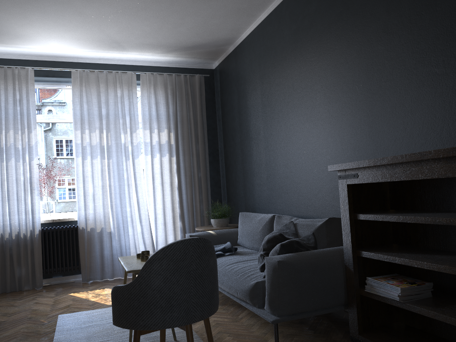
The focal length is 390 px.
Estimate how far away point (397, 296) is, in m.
2.337
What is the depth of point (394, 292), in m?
2.333
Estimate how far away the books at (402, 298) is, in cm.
234.0
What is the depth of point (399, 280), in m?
2.329
